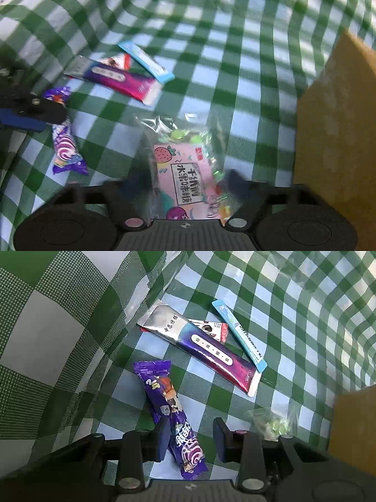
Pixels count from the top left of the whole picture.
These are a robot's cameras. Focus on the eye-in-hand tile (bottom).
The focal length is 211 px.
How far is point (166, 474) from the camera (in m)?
0.186
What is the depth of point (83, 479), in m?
0.056
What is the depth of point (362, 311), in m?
0.349
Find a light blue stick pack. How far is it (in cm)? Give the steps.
Location: (239, 334)
Edges: (217, 300), (264, 369)
Span in pixels = sqrt((264 - 217)**2 + (369 - 300)**2) = 83 px
Actual span ~ 11.1 cm
Distance = focal length * actual span / span in pixels = 211 * 11.1 / 83 = 28.2 cm
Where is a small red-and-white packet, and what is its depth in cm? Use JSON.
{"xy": [212, 330], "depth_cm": 25.3}
